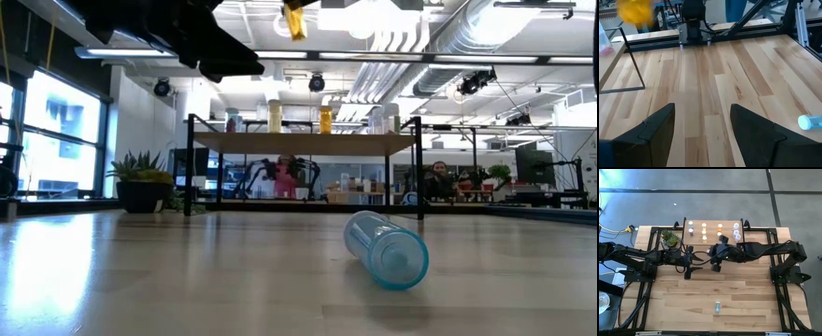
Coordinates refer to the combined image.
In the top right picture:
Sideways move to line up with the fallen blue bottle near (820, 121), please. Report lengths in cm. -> Right by 23.4 cm
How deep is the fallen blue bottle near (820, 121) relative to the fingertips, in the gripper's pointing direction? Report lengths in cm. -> 14.6 cm
